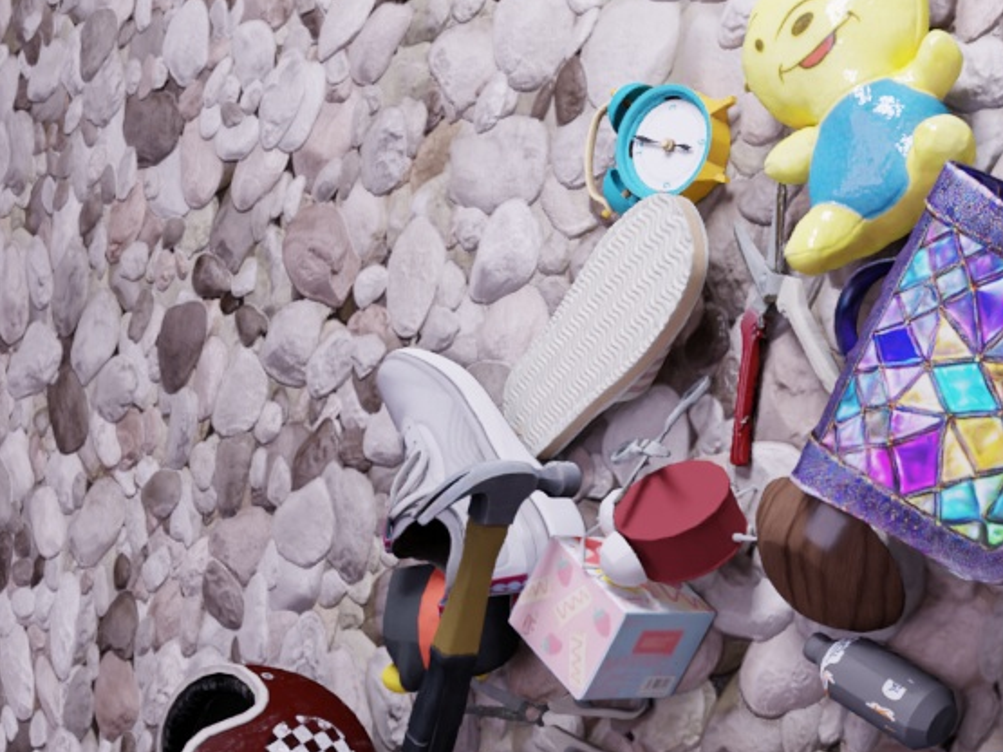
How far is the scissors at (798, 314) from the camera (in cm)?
111.3
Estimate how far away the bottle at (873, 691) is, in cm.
104.3
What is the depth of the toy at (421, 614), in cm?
128.2
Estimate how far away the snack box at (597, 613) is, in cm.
116.9
